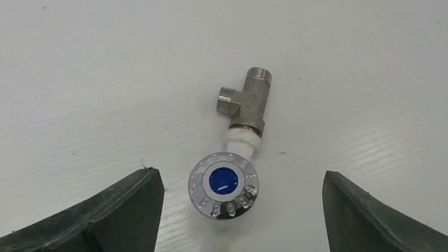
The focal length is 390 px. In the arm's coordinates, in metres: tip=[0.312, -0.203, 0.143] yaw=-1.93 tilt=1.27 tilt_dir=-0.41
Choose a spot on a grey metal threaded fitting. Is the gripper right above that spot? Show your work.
Grey metal threaded fitting: at (245, 100)
Spot straight below the gripper: (225, 205)
Offset right in the image: about 0.017 m
Offset up in the image: about 0.091 m
Image right, in the arm's axes = (cos(yaw), sin(yaw)) = (cos(-1.93), sin(-1.93)) = (-0.352, -0.936)
Image up, in the arm's axes = (-sin(yaw), cos(yaw)) = (0.936, -0.352)
Move = offset right * image right + offset up * image up = 0.017 * (-0.352, -0.936) + 0.091 * (0.936, -0.352) = (0.079, -0.048) m
Target = tip + move = (0.312, -0.203) + (0.079, -0.048) = (0.391, -0.251) m
Length of the move = sqrt(0.079^2 + (-0.048)^2) = 0.092 m
Lined up (within 0.02 m)? 0.092 >= 0.02, so no
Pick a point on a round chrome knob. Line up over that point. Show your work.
Round chrome knob: at (224, 187)
Spot straight below the gripper: (225, 205)
Offset right in the image: about -0.002 m
Offset up in the image: about 0.010 m
Image right, in the arm's axes = (cos(yaw), sin(yaw)) = (cos(-1.93), sin(-1.93)) = (-0.352, -0.936)
Image up, in the arm's axes = (-sin(yaw), cos(yaw)) = (0.936, -0.352)
Move = offset right * image right + offset up * image up = -0.002 * (-0.352, -0.936) + 0.010 * (0.936, -0.352) = (0.010, -0.002) m
Target = tip + move = (0.312, -0.203) + (0.010, -0.002) = (0.322, -0.205) m
Length of the move = sqrt(0.010^2 + (-0.002)^2) = 0.010 m
Lined up before the move (within 0.02 m)? 0.010 < 0.02, so yes
